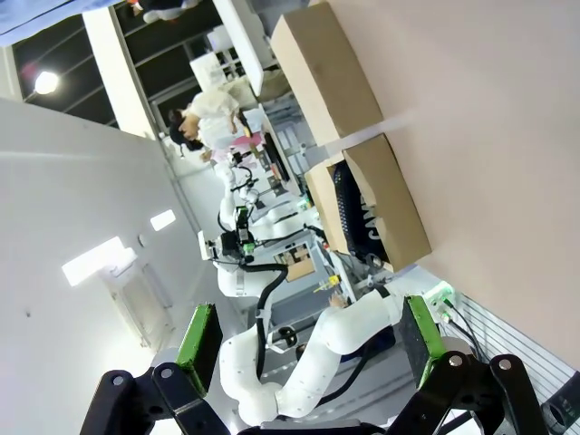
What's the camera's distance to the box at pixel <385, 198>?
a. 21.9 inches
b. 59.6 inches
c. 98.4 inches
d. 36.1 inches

a. 21.9 inches

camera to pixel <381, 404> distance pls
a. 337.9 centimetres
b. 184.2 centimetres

a. 337.9 centimetres

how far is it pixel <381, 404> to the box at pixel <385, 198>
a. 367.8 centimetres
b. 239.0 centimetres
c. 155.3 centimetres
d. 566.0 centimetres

a. 367.8 centimetres

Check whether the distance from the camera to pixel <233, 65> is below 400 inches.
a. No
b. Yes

b. Yes

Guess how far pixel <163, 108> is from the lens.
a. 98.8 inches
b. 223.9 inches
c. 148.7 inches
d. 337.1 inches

b. 223.9 inches

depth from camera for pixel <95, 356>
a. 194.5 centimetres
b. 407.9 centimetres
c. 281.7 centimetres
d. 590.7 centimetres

a. 194.5 centimetres

